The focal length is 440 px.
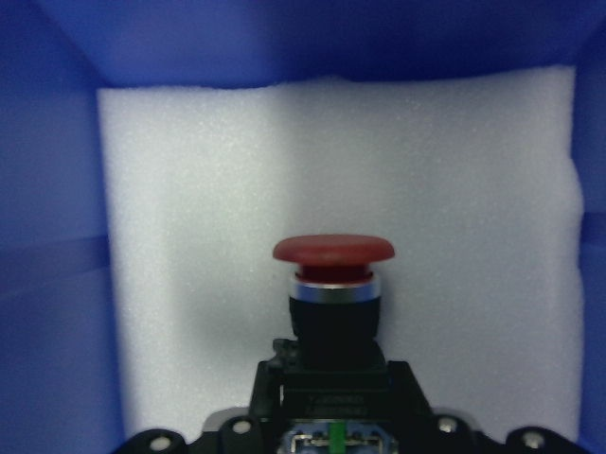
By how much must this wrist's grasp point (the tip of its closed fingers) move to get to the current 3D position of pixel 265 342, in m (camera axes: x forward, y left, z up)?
(0.009, 0.028, 0.013)

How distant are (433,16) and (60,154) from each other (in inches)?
4.98

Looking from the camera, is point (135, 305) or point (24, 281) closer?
point (24, 281)

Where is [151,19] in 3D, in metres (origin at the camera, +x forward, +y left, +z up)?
(0.135, 0.047, 0.065)

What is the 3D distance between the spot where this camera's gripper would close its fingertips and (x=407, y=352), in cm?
2.9

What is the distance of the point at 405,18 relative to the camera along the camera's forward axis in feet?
0.452

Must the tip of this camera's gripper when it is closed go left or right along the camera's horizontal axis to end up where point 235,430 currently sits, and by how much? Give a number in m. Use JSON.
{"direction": "left", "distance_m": 0.031}

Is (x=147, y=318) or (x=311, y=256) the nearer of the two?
(x=311, y=256)

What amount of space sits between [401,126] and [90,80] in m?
0.113

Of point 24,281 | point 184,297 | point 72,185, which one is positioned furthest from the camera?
point 184,297

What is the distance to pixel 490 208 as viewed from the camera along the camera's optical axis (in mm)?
162

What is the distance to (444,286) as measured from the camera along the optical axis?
0.165 m

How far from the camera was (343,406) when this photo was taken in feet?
0.422

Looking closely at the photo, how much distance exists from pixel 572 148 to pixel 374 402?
0.115 m

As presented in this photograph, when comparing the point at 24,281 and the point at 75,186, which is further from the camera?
the point at 75,186

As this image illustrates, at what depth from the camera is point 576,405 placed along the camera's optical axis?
0.166 m

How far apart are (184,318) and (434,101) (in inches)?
4.89

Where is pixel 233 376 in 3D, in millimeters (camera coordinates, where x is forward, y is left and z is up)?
(170, 28, -57)

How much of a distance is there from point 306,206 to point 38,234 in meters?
0.088

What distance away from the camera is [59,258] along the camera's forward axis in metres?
0.140

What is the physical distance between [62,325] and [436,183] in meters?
0.137

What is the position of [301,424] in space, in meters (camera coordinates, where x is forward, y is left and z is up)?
(0.130, 0.001, -0.058)

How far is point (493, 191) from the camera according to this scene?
0.531 ft

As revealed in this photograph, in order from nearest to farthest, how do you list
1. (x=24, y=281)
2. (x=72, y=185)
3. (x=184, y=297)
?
1. (x=24, y=281)
2. (x=72, y=185)
3. (x=184, y=297)

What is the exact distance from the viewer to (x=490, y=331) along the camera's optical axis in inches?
6.53

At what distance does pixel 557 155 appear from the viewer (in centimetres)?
15.9
